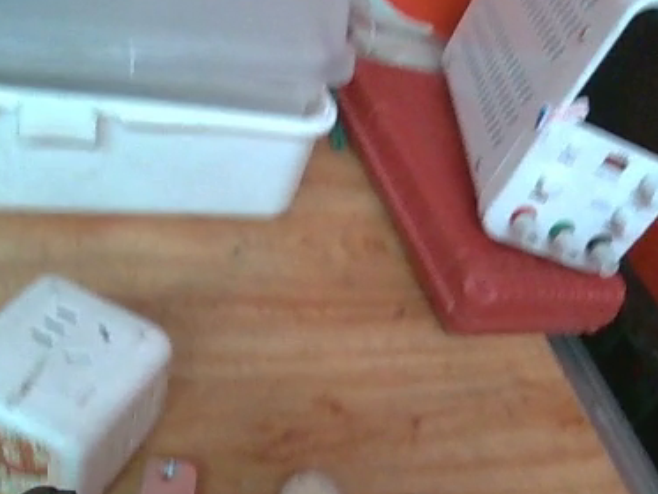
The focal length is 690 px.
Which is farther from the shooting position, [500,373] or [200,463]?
[500,373]

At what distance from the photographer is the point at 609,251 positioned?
1.184 feet

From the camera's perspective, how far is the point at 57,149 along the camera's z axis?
32.8cm

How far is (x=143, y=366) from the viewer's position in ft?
0.798

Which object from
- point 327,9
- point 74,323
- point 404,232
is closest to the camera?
point 74,323

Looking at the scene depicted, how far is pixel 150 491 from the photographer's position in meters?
0.260

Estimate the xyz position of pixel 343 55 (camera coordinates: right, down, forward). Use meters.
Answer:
(0.008, -0.094, 0.345)

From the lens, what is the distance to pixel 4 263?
1.085ft

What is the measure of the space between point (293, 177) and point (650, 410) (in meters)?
0.244

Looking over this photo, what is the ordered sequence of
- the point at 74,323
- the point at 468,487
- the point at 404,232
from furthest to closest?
the point at 404,232
the point at 468,487
the point at 74,323

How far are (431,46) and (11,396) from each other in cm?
41.7

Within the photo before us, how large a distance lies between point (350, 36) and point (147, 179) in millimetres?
124

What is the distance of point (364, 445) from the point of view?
0.306m

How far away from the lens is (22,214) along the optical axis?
35.6 centimetres

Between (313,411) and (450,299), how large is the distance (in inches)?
3.87

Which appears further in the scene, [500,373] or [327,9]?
[500,373]

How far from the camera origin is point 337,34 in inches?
13.21

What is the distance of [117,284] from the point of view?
13.31 inches

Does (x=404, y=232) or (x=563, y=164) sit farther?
(x=404, y=232)

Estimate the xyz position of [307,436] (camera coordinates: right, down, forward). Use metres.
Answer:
(-0.009, 0.084, 0.303)

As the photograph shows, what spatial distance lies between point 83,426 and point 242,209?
0.613 feet

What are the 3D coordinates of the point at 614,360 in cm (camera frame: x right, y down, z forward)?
(17.7, 7.0, 40.5)

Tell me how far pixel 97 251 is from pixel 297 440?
0.138 meters
